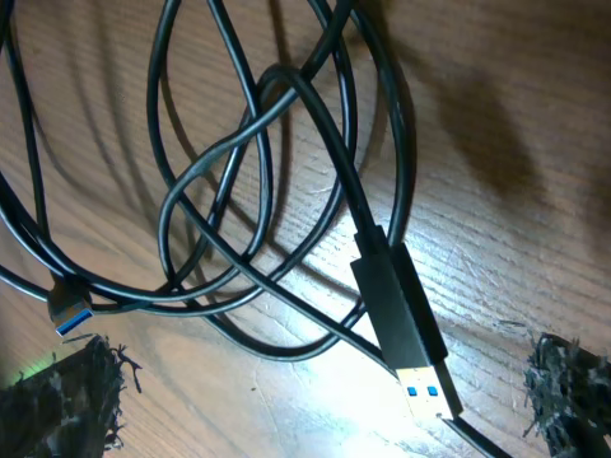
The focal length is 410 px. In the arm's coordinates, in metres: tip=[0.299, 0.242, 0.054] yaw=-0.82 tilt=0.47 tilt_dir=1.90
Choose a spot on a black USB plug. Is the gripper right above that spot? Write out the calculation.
Black USB plug: pixel (399, 309)
Spot straight below the gripper: (387, 285)
Offset right in the image ≈ 0.015 m
Offset up in the image ≈ 0.015 m (as if seen from straight overhead; perspective puts the point's pixel below the landing spot)
Image right, in the arm's axes = (cos(yaw), sin(yaw)) = (cos(-0.82), sin(-0.82)) = (0.682, -0.731)
Image up, in the arm's axes = (-sin(yaw), cos(yaw)) = (0.731, 0.682)
Move = offset right × image right + offset up × image up = 0.015 × (0.682, -0.731) + 0.015 × (0.731, 0.682) = (0.021, -0.001) m
Target = tip + move = (0.299, 0.242) + (0.021, -0.001) = (0.320, 0.241) m
Distance to move = √(0.021² + (-0.001)²) = 0.021 m
Lined up (within 0.02 m)? 0.021 ≥ 0.02, so no
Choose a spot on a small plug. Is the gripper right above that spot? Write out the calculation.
Small plug: pixel (70, 299)
Spot straight below the gripper: (387, 285)
Offset right in the image ≈ -0.114 m
Offset up in the image ≈ -0.010 m
Image right, in the arm's axes = (cos(yaw), sin(yaw)) = (cos(-0.82), sin(-0.82)) = (0.682, -0.731)
Image up, in the arm's axes = (-sin(yaw), cos(yaw)) = (0.731, 0.682)
Move = offset right × image right + offset up × image up = -0.114 × (0.682, -0.731) + (-0.010) × (0.731, 0.682) = (-0.085, 0.077) m
Target = tip + move = (0.299, 0.242) + (-0.085, 0.077) = (0.214, 0.319) m
Distance to move = √((-0.085)² + 0.077²) = 0.115 m
Lined up (within 0.02 m)? 0.115 ≥ 0.02, so no
